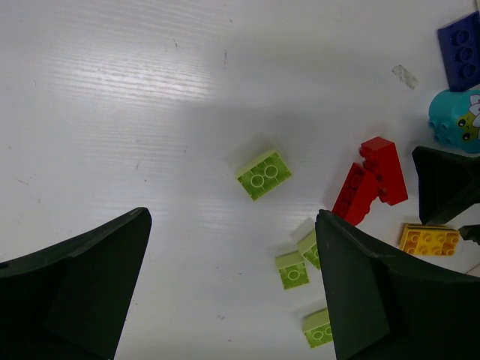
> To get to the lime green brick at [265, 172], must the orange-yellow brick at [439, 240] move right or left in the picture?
left
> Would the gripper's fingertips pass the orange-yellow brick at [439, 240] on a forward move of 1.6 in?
No.
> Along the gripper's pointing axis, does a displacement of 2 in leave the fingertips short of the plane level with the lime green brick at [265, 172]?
Yes.
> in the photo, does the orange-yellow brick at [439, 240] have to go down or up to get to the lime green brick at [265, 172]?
up
